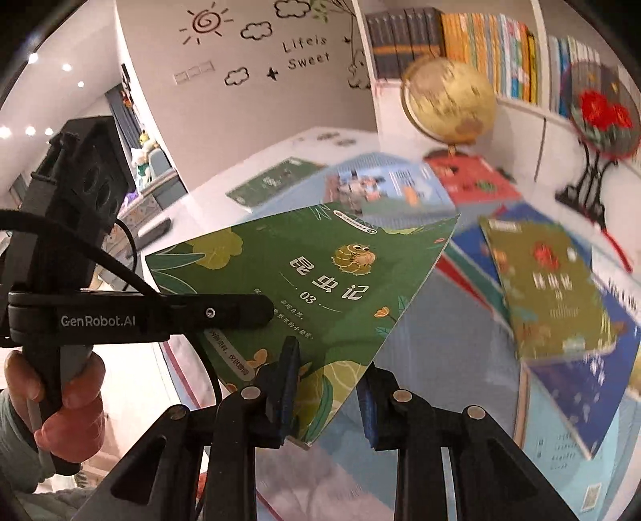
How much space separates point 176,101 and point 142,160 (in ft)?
2.817

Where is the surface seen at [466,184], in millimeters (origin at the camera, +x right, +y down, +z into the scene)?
(272, -188, 388)

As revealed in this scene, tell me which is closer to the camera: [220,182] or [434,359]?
[434,359]

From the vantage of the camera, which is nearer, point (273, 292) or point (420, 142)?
point (273, 292)

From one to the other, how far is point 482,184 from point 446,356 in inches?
14.26

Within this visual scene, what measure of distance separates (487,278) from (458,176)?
0.884 feet

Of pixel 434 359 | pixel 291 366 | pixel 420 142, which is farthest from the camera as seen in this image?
pixel 420 142

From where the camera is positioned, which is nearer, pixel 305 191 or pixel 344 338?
pixel 344 338

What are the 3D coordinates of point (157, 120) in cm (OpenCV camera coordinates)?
(-97.1, -95.8, 97.4)

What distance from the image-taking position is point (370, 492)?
151 millimetres

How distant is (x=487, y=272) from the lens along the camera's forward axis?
25.1cm

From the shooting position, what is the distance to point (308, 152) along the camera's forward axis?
66.2 cm

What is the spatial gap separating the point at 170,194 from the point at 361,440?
175.9 cm

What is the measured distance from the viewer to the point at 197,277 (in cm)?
15.1

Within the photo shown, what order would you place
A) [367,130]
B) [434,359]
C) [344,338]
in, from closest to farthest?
[344,338] → [434,359] → [367,130]

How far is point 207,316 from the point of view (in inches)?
4.69

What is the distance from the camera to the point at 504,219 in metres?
0.299

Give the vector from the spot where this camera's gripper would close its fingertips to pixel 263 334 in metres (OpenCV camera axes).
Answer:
(-0.035, -0.008, 0.006)

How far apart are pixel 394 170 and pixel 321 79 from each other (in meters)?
1.721

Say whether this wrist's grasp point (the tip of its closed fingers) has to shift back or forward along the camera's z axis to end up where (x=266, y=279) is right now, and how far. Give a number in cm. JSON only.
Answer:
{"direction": "forward", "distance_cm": 3.3}

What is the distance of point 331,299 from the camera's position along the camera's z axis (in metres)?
0.151

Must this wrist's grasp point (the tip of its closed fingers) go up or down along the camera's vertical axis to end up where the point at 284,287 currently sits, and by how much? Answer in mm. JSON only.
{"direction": "up", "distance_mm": 34}

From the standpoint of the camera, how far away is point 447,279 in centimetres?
27.1

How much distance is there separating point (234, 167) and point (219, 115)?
0.910 meters

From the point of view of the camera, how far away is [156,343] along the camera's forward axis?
30.7 cm

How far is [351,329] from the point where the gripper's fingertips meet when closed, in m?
0.018

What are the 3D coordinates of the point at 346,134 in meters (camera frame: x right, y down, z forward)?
(0.080, -0.510, 0.738)
